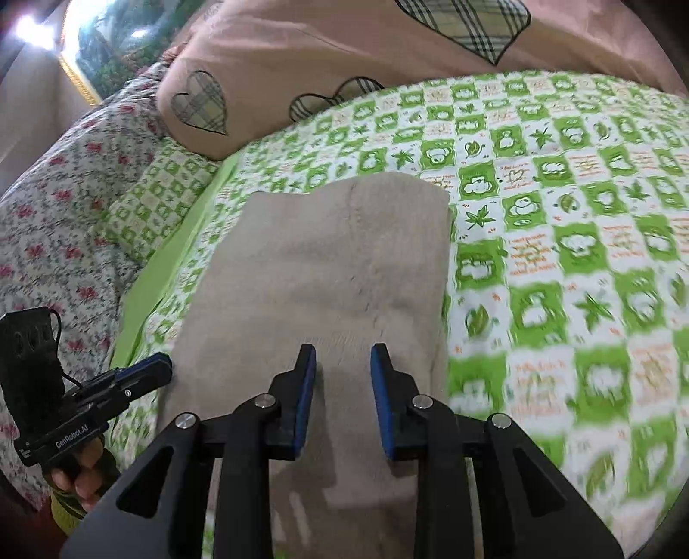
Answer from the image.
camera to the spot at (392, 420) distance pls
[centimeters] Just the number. 7.6
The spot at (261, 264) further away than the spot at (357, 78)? no
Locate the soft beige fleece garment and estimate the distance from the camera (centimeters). (319, 275), 17.6 centimeters
